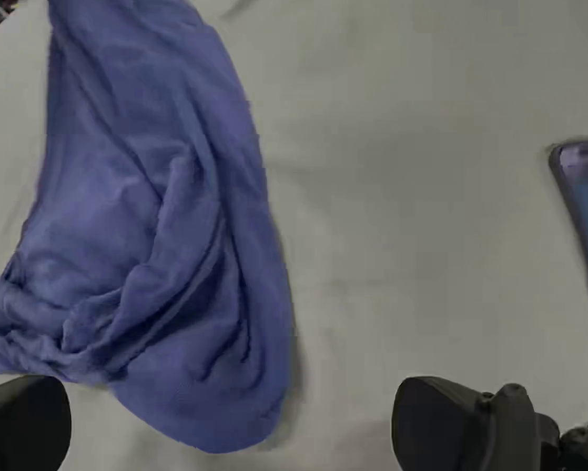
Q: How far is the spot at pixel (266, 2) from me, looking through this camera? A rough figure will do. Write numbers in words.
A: Twenty-four centimetres
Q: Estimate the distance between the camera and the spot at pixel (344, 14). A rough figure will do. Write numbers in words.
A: Twenty-two centimetres
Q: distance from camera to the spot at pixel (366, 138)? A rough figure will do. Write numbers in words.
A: Eighteen centimetres
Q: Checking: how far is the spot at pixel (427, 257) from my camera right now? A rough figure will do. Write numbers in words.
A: Sixteen centimetres
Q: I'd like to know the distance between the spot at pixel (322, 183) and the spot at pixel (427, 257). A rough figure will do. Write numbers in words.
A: Seven centimetres
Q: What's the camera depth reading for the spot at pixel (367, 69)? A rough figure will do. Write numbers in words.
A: Nineteen centimetres
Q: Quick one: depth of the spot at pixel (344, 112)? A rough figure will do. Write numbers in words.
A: Nineteen centimetres
